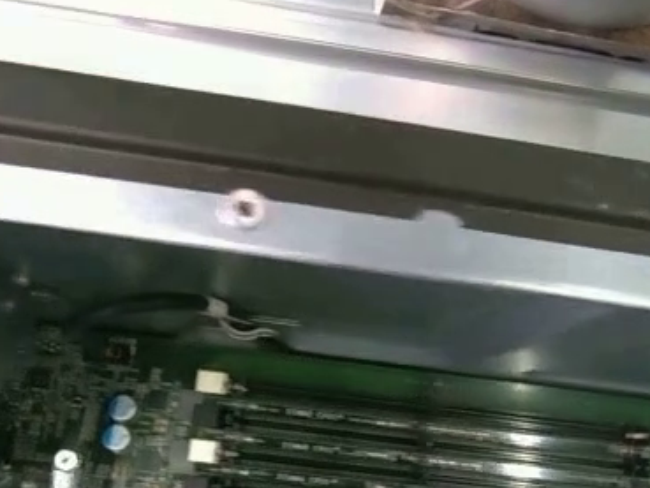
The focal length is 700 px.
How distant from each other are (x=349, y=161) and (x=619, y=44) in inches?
9.78

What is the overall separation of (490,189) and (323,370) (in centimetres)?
14.9

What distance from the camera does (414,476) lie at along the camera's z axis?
0.718ft

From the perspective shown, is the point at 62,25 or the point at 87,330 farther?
the point at 62,25

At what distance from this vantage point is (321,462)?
216mm

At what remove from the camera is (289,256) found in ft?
0.27

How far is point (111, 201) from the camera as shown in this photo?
8.0 cm

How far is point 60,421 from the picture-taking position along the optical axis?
0.21 meters

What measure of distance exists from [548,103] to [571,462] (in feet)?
0.48

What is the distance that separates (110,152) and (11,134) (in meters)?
0.01

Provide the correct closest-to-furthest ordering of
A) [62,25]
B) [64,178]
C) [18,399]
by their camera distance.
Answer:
[64,178]
[18,399]
[62,25]

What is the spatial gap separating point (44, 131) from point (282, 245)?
3.0 cm

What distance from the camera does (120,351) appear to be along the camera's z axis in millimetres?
220

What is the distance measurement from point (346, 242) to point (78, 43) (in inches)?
8.91

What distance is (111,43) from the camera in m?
0.27

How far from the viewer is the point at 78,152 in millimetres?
81

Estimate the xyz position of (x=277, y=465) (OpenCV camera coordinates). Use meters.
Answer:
(-0.015, 0.069, 0.214)

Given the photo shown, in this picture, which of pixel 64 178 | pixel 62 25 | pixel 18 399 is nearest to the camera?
pixel 64 178

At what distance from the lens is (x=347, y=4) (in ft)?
0.96

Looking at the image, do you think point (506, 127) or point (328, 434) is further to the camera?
point (506, 127)

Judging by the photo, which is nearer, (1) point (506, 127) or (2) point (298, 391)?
(2) point (298, 391)

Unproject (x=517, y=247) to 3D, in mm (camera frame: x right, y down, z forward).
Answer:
(23, 1, 84)

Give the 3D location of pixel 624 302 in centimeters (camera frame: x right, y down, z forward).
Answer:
(3.6, 0.7, 8.4)
